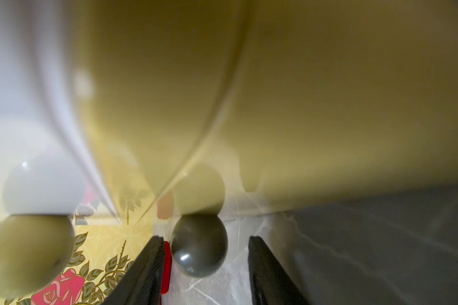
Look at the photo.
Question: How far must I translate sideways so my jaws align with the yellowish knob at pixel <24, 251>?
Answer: Roughly 0.061 metres to the left for the yellowish knob at pixel <24, 251>.

